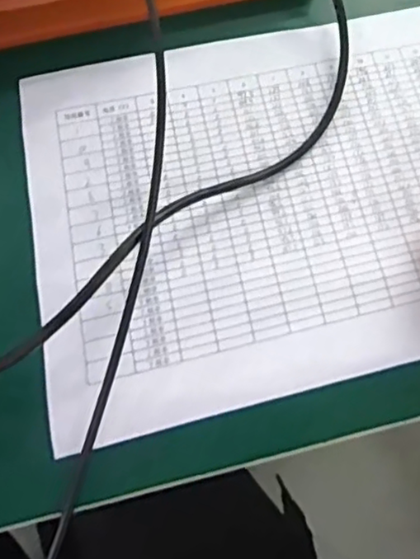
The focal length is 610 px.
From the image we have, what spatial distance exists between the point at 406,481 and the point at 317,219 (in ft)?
3.29

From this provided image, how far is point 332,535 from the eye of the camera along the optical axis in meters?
1.25

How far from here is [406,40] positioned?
364 mm

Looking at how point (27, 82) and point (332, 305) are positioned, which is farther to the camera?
point (27, 82)

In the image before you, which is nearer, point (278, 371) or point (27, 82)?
point (278, 371)

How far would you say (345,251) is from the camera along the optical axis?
341mm

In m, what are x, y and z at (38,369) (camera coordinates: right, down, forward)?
(-0.085, 0.041, 0.338)

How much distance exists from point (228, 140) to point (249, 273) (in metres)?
0.08

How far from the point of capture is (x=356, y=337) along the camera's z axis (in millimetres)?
334

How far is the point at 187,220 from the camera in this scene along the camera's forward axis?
34.7 cm

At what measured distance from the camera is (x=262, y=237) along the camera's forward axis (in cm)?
34.4

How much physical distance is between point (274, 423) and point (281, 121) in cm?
16.5

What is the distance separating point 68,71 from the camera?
1.215 ft

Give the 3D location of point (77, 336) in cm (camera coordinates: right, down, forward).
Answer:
(-6.7, 2.6, 33.9)

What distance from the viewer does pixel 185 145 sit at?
1.166ft

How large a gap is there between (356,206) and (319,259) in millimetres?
39

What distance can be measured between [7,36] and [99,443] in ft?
0.79

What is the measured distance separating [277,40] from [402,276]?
16.5cm

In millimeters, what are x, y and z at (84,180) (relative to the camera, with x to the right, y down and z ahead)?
(-72, -58, 355)

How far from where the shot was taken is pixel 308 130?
35.4cm
